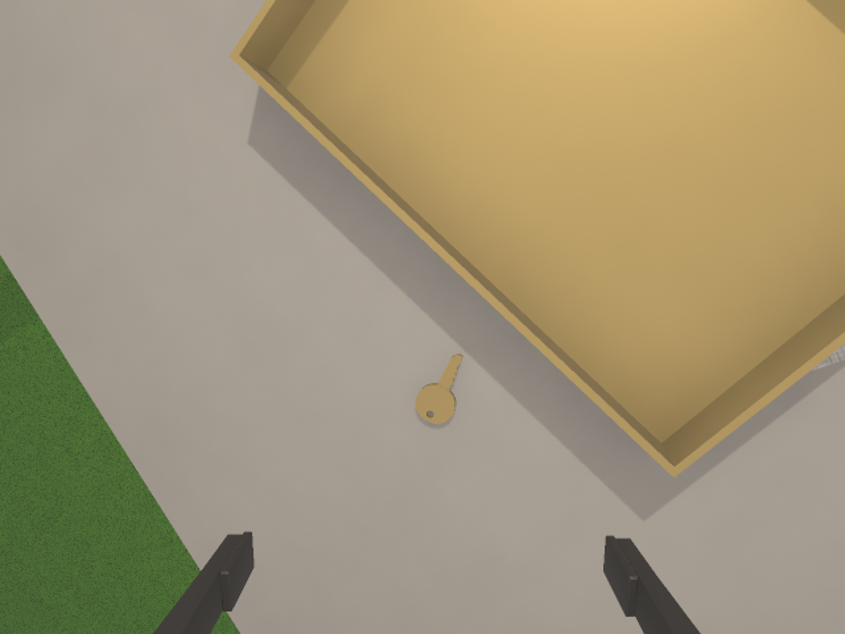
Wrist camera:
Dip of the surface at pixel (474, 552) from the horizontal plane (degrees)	0
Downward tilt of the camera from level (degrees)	74
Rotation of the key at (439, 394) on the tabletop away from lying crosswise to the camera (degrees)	83
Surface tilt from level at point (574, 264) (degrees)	0
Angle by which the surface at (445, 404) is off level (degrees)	0
